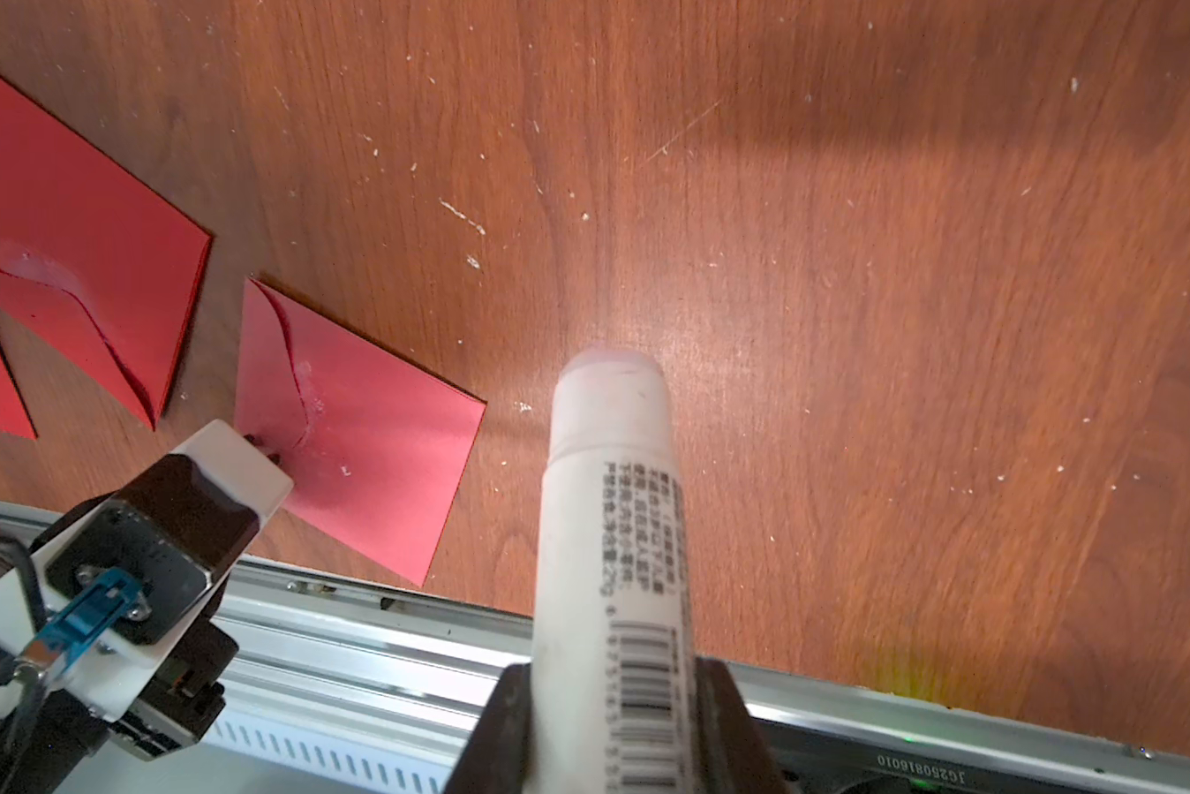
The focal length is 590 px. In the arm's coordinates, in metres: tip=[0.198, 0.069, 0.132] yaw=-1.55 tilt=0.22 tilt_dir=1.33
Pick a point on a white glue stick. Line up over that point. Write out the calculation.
White glue stick: at (612, 792)
Going straight down, the gripper lands at: (701, 372)
Gap right in the picture: about 0.003 m
Gap up in the picture: about 0.016 m, ignoring height (the point only appears below the landing spot because of the viewpoint)
Picture right, in the arm's axes = (cos(yaw), sin(yaw)) = (cos(-1.55), sin(-1.55)) = (0.021, -1.000)
Picture up, in the arm's axes = (-sin(yaw), cos(yaw)) = (1.000, 0.021)
Move = gap right * picture right + gap up * picture up = 0.003 * (0.021, -1.000) + 0.016 * (1.000, 0.021) = (0.016, -0.003) m
New position = tip + move = (0.198, 0.069) + (0.016, -0.003) = (0.214, 0.066) m
Length of the move = sqrt(0.016^2 + (-0.003)^2) = 0.016 m
Already lined up (within 0.02 m)? 0.016 < 0.02, so yes
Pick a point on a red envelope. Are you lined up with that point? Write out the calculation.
Red envelope: at (365, 427)
Going straight down, the gripper lands at: (701, 372)
Gap right in the picture: about -0.140 m
Gap up in the picture: about -0.040 m
Picture right, in the arm's axes = (cos(yaw), sin(yaw)) = (cos(-1.55), sin(-1.55)) = (0.021, -1.000)
Picture up, in the arm's axes = (-sin(yaw), cos(yaw)) = (1.000, 0.021)
Move = gap right * picture right + gap up * picture up = -0.140 * (0.021, -1.000) + (-0.040) * (1.000, 0.021) = (-0.043, 0.139) m
New position = tip + move = (0.198, 0.069) + (-0.043, 0.139) = (0.155, 0.208) m
Length of the move = sqrt((-0.043)^2 + 0.139^2) = 0.145 m
Lined up (within 0.02 m)? 0.145 >= 0.02, so no
